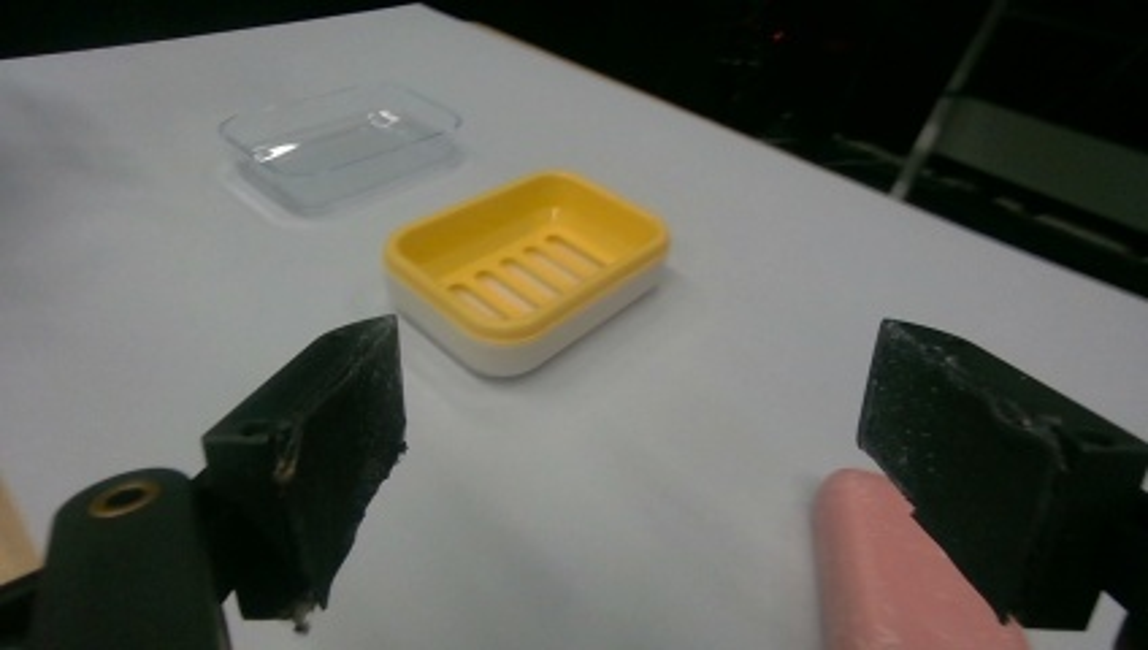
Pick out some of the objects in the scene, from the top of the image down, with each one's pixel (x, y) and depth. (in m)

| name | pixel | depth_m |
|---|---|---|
| clear plastic tray | [320, 153] | 0.402 |
| yellow soap dish | [507, 277] | 0.301 |
| pink soap bar | [884, 580] | 0.181 |

